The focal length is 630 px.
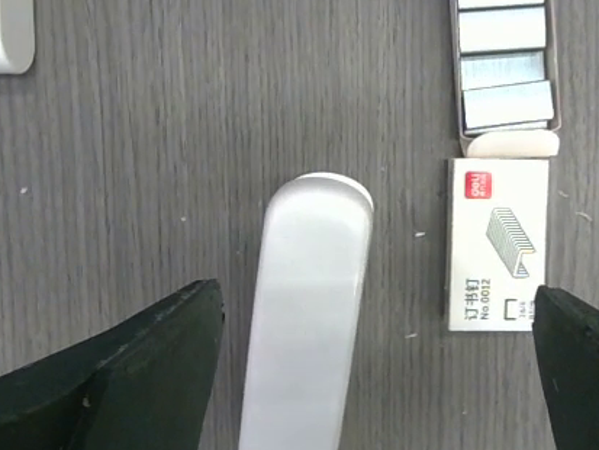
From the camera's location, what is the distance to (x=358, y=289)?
0.17 metres

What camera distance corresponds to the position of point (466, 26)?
185 mm

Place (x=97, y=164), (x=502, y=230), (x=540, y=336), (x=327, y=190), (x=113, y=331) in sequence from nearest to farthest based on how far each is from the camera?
(x=113, y=331) → (x=540, y=336) → (x=327, y=190) → (x=502, y=230) → (x=97, y=164)

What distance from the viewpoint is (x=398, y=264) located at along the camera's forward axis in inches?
8.19

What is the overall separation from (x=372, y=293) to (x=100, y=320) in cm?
9.1

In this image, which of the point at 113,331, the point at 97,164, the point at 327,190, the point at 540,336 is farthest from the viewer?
the point at 97,164

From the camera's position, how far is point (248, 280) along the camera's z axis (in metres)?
0.21

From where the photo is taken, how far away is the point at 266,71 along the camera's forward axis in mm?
207

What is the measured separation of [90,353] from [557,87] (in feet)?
0.54

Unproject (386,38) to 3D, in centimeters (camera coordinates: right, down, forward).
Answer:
(2.9, -6.1, 20.1)

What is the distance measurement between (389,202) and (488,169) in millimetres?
36

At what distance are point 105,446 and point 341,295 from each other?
0.273 feet

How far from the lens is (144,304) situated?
21.9 centimetres

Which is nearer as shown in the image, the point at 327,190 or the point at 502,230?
the point at 327,190

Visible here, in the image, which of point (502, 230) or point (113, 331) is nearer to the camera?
point (113, 331)

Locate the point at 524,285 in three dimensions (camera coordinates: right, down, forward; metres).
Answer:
(0.070, 0.019, 0.188)

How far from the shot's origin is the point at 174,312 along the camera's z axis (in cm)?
12.4

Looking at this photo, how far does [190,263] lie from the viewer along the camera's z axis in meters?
0.22

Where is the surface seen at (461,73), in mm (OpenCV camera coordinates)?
(51, -47, 189)

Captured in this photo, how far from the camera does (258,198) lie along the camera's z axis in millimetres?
211

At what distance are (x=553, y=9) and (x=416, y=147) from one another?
0.198 ft

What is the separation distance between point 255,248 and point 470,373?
0.277 feet
